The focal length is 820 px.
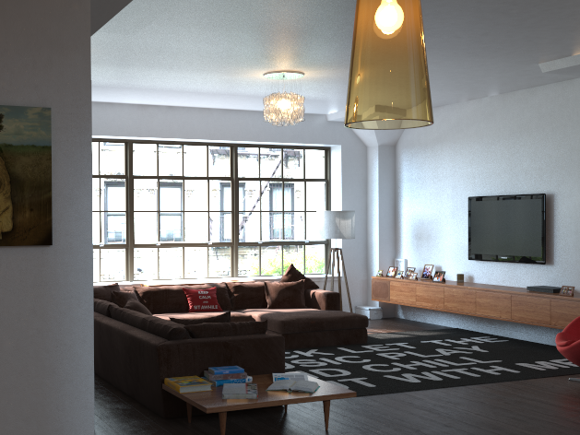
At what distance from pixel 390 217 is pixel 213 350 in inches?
260

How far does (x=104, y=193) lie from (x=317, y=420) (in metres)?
5.92

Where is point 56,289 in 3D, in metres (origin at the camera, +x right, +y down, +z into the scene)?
(-1.03, 0.32, 3.55)

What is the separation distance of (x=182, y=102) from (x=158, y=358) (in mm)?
5446

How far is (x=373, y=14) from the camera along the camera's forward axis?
4.43 ft

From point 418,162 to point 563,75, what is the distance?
120 inches

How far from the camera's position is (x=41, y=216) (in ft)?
11.4

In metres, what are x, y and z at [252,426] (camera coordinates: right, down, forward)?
(-0.27, 1.47, 5.70)

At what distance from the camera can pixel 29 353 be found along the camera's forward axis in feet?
11.5

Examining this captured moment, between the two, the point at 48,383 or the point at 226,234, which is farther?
the point at 226,234

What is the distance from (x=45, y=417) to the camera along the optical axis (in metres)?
3.52

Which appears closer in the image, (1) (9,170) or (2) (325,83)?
(1) (9,170)

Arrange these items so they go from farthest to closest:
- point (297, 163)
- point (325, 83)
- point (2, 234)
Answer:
point (297, 163) > point (325, 83) > point (2, 234)

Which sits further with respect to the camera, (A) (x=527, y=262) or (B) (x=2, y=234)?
(A) (x=527, y=262)

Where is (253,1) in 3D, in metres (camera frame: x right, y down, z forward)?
(-0.26, -1.53, 5.80)

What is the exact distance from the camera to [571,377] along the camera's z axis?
7.59 meters

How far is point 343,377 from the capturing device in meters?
7.48

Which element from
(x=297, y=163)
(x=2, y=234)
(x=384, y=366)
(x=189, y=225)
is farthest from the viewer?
(x=297, y=163)

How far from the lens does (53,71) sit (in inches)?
140

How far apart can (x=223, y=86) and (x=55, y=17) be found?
5.86m

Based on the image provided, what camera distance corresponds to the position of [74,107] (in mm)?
3590

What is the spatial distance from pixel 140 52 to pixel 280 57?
4.34ft

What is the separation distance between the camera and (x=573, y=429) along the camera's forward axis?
571 centimetres
